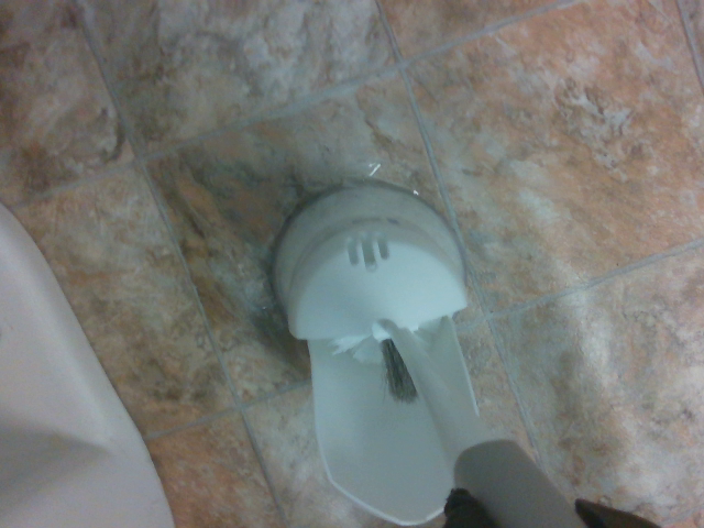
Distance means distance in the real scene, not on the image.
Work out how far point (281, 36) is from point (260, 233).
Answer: 14.0 centimeters.
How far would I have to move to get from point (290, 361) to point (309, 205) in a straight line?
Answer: 11.9 centimeters.
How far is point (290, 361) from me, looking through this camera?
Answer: 50.1 centimeters.
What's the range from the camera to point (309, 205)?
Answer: 48.1 centimeters.
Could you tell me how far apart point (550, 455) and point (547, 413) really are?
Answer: 3.4 centimeters.
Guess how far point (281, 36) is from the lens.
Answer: 47.0 centimeters.
